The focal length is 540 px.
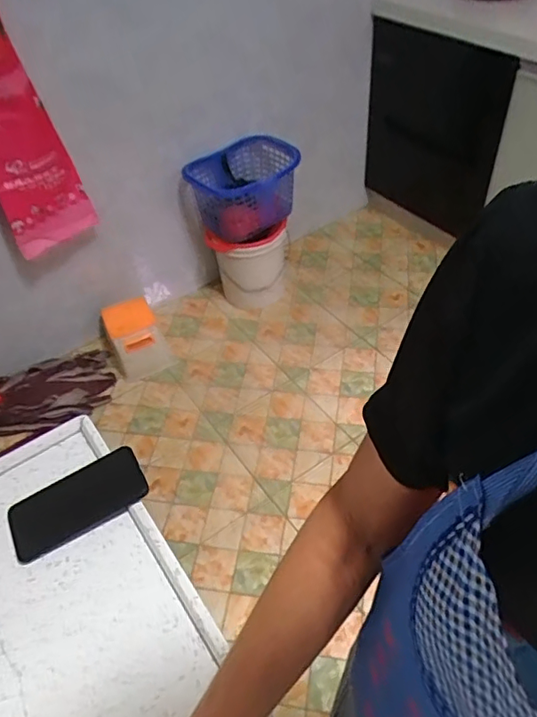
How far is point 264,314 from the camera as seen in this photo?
194.8 cm

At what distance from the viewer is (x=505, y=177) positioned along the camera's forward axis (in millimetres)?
1577

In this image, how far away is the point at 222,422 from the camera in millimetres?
1659

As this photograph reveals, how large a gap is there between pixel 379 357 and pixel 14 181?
1.191 m

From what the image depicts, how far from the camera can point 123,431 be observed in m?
1.675

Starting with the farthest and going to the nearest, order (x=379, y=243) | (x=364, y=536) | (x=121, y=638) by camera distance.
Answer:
1. (x=379, y=243)
2. (x=121, y=638)
3. (x=364, y=536)

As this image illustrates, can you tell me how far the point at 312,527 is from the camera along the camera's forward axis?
1.329 ft

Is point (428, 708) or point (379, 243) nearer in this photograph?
point (428, 708)

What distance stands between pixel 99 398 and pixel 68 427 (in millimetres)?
1129

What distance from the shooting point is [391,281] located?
2.033m

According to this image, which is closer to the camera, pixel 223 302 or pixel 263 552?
pixel 263 552

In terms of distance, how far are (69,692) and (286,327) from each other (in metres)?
1.501

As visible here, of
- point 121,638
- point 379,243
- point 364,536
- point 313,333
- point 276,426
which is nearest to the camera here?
point 364,536

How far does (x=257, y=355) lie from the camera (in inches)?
73.49

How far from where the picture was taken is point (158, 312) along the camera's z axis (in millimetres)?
1935

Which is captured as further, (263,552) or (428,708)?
(263,552)

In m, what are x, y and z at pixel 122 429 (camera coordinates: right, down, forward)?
(-0.454, 0.220, 1.680)

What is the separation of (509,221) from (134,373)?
5.526 ft

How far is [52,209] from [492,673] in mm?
1585

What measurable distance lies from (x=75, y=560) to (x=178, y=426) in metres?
1.096

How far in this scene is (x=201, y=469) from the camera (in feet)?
5.223

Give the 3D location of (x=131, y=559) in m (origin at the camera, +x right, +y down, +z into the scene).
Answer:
(-0.145, 0.213, 0.571)

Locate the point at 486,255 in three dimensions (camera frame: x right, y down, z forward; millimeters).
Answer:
(101, -48, 251)
